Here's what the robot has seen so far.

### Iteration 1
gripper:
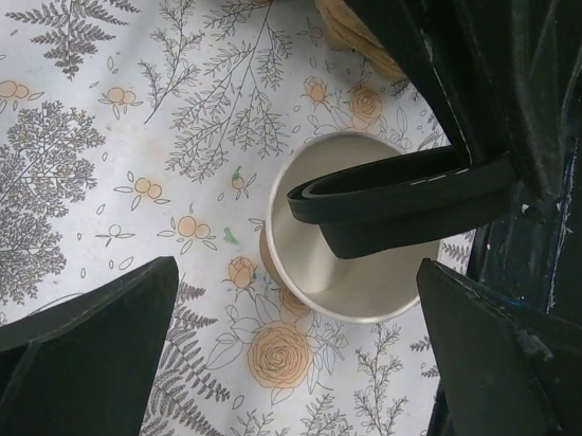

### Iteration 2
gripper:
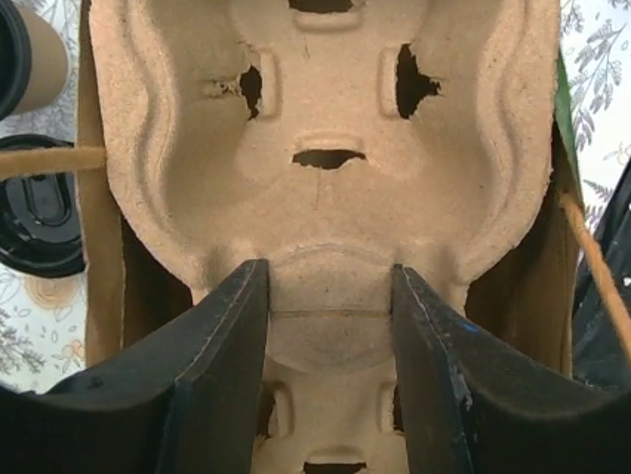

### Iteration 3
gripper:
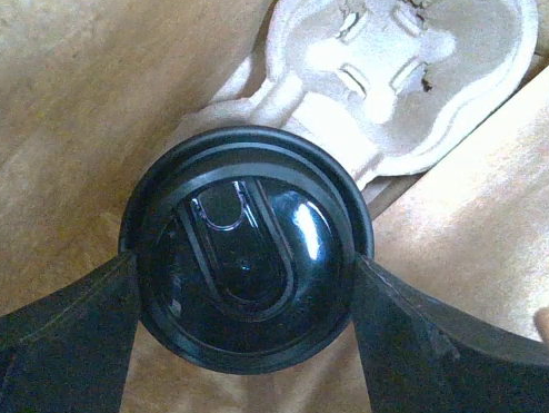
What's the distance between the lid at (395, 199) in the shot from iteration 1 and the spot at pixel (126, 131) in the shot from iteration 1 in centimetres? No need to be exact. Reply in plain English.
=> Close to 20 cm.
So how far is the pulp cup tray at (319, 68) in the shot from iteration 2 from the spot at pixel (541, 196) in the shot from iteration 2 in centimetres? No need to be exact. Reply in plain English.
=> Around 7 cm.
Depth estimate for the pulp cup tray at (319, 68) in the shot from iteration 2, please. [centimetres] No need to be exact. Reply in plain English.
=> The pulp cup tray at (319, 68) in the shot from iteration 2 sits about 17 cm away.
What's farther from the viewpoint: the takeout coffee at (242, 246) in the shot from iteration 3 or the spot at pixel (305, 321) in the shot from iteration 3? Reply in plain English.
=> That's the takeout coffee at (242, 246) in the shot from iteration 3.
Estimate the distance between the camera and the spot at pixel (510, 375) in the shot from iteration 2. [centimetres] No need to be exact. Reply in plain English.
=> I'd estimate 8 cm.
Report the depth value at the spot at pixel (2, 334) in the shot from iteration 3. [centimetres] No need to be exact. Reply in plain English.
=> About 7 cm from the camera.
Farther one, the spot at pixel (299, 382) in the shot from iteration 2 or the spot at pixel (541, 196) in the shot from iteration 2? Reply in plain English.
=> The spot at pixel (299, 382) in the shot from iteration 2, I'd say.
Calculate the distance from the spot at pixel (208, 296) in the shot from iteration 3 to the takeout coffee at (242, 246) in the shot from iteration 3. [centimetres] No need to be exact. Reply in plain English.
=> 3 cm
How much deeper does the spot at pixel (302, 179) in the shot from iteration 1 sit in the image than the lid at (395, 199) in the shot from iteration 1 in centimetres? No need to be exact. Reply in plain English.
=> Around 8 cm deeper.
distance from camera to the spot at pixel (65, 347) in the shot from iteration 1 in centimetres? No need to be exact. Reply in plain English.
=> Roughly 8 cm from the viewpoint.
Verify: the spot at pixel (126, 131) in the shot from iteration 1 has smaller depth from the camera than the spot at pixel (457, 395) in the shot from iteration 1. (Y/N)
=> N
